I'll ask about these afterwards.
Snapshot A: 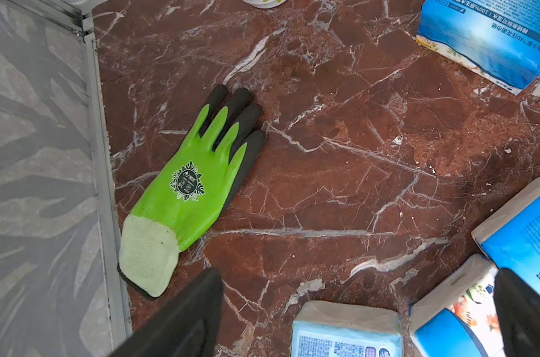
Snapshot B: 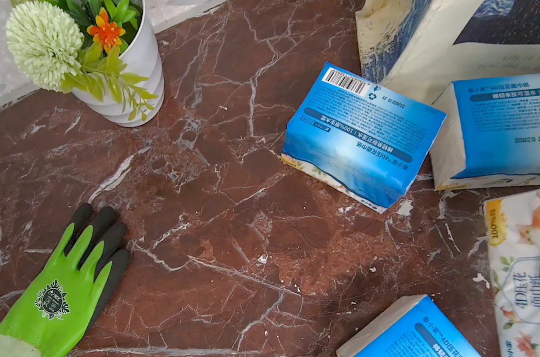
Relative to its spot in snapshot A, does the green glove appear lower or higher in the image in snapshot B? Lower
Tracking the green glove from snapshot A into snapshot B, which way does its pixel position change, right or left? Left
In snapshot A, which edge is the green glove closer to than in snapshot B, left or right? Right
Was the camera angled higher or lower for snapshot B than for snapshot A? Higher
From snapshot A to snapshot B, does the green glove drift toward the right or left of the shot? Left
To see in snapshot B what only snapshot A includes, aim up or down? Down
